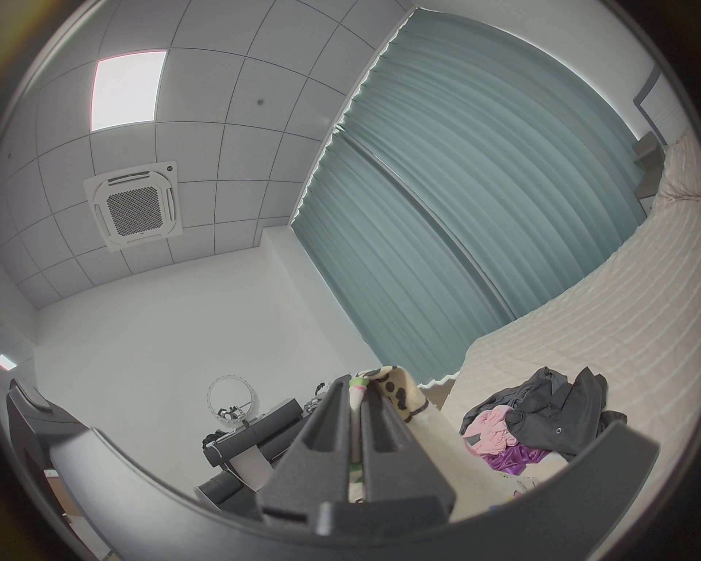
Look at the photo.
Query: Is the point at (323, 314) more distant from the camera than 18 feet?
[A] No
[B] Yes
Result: A
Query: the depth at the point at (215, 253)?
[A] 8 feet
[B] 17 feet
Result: A
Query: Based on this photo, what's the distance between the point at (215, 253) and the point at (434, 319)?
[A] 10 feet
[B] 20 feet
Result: A
